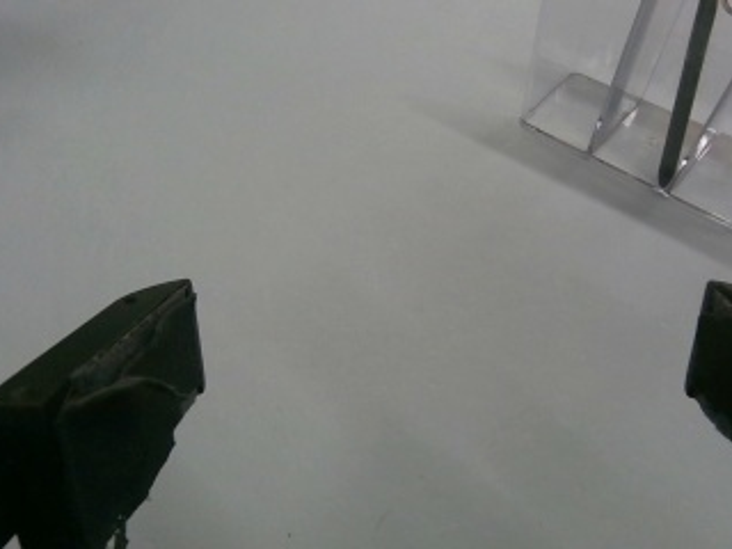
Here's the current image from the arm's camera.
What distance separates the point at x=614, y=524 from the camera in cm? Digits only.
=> 16.0
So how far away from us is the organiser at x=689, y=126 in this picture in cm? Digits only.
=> 20.5
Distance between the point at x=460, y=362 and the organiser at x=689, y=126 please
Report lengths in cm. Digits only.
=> 14.2
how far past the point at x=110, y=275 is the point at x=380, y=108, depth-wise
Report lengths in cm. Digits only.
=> 4.7
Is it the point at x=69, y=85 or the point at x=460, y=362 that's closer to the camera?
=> point at x=460, y=362
